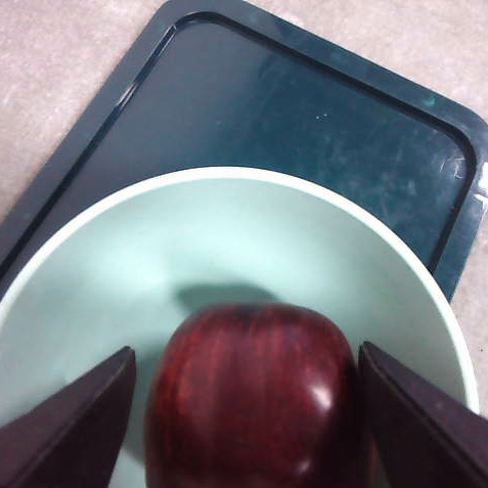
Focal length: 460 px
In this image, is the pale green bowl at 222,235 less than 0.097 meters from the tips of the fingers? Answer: yes
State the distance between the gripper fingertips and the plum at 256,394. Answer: approx 2.2 centimeters
